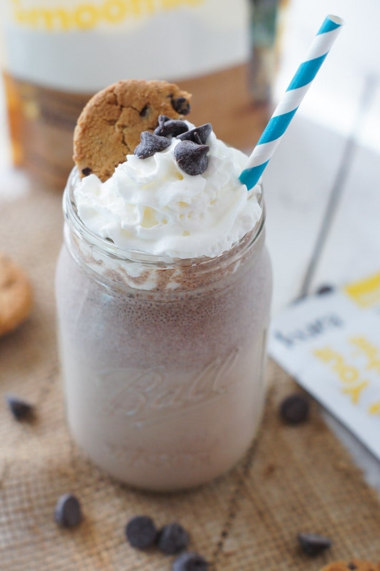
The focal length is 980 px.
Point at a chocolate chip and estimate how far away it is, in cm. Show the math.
Pixel: (150, 144)
Endpoints: (134, 151), (167, 139)
Apparent size = √((167 − 134)² + (151 − 139)²) = 35 px
Real size ≈ 1.2 cm
Distance = focal length × real size ÷ apparent size = 980 × 1.2 ÷ 35 = 33.6 cm
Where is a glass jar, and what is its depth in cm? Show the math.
Pixel: (161, 355)
Endpoints: (74, 170), (191, 486)
Apparent size = √((191 − 74)² + (486 − 170)²) = 337 px
Real size ≈ 12.9 cm
Distance = focal length × real size ÷ apparent size = 980 × 12.9 ÷ 337 = 37.5 cm
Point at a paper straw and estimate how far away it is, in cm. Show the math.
Pixel: (290, 100)
Endpoints: (246, 184), (337, 16)
Apparent size = √((337 − 246)² + (184 − 16)²) = 191 px
Real size ≈ 6.4 cm
Distance = focal length × real size ÷ apparent size = 980 × 6.4 ÷ 191 = 32.8 cm
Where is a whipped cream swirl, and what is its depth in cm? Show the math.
Pixel: (172, 203)
Endpoints: (78, 208), (258, 200)
Apparent size = √((258 − 78)² + (208 − 200)²) = 180 px
Real size ≈ 6.2 cm
Distance = focal length × real size ÷ apparent size = 980 × 6.2 ÷ 180 = 33.8 cm
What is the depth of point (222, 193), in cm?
34.4
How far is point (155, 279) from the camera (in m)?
0.344
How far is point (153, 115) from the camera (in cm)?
36.2
